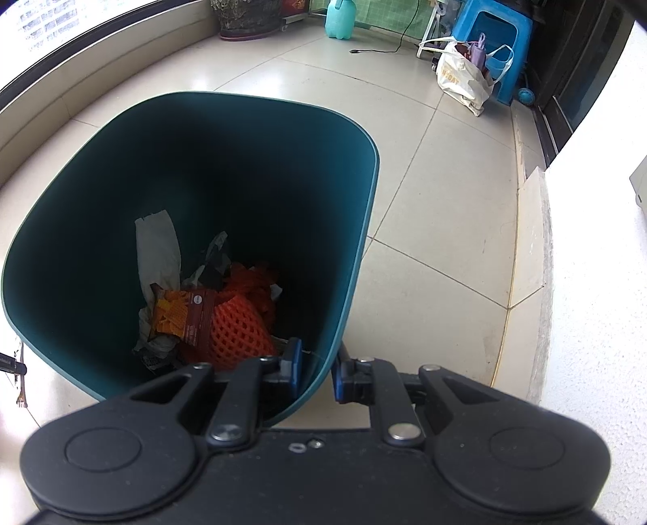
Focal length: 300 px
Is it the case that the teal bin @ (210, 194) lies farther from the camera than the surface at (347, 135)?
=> Yes
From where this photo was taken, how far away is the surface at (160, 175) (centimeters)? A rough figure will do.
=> Roughly 24 cm
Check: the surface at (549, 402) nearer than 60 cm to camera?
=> Yes
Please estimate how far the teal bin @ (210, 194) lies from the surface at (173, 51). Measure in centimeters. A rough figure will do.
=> Roughly 113 cm
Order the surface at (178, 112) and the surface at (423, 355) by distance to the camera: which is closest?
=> The surface at (178, 112)
